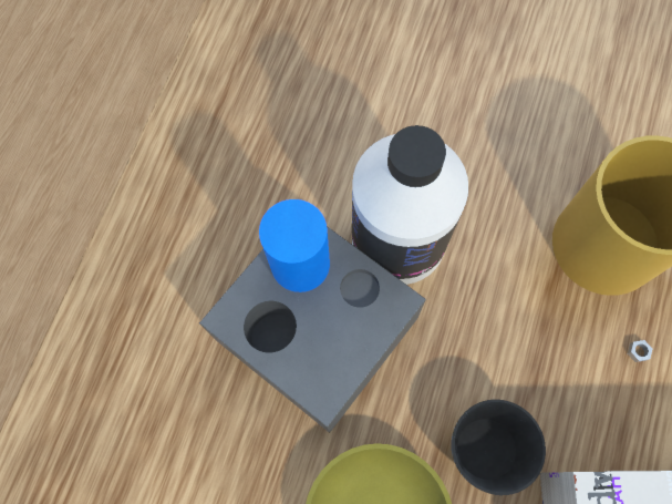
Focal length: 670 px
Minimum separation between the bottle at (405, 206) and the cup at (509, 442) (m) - 0.093 m
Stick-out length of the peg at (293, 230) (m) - 0.060 m
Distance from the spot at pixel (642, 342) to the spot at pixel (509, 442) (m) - 0.113 m
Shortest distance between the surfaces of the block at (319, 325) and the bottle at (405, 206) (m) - 0.004 m
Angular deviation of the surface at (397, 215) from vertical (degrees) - 37°
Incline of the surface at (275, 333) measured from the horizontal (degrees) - 0°
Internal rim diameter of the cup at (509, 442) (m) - 0.052 m
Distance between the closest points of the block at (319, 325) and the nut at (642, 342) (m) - 0.143 m
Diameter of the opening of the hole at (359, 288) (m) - 0.025 m
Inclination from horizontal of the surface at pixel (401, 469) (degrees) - 46°
